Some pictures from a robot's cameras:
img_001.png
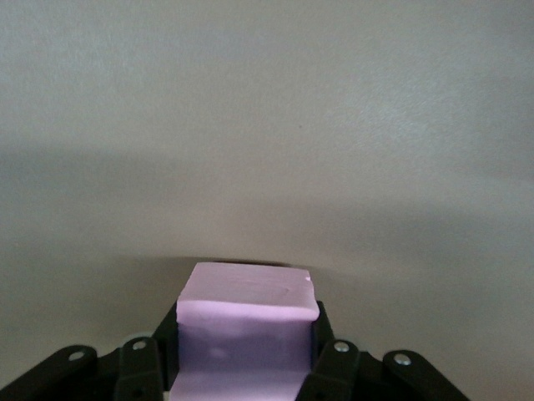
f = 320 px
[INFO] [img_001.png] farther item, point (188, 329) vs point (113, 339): Point (113, 339)
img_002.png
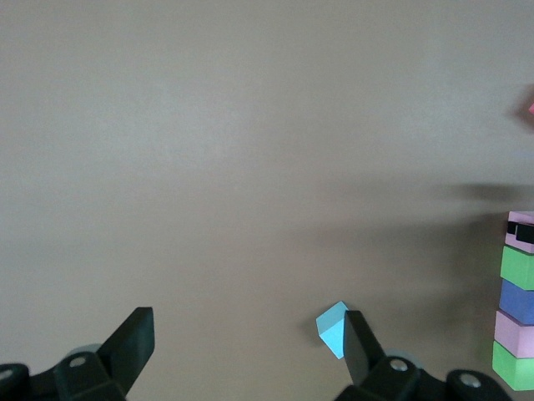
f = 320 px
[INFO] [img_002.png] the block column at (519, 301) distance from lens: 55.8cm
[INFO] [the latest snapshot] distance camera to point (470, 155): 56.5cm
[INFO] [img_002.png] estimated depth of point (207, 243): 60.3cm
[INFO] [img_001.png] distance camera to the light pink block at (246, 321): 13.6cm
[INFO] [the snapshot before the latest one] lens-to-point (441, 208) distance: 20.0cm
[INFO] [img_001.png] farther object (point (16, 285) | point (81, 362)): Point (16, 285)
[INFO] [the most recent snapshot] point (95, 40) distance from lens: 55.1cm
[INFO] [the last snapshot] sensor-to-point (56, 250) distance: 61.3cm
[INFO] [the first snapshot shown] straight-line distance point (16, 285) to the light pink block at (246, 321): 15.4cm
